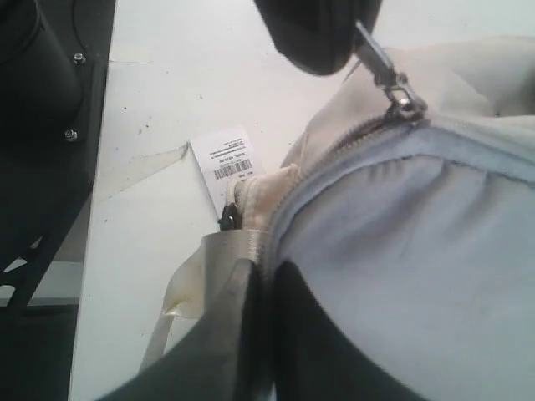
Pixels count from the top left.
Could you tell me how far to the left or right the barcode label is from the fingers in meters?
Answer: left: 0.031 meters
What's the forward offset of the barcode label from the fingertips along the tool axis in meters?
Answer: 0.214 meters
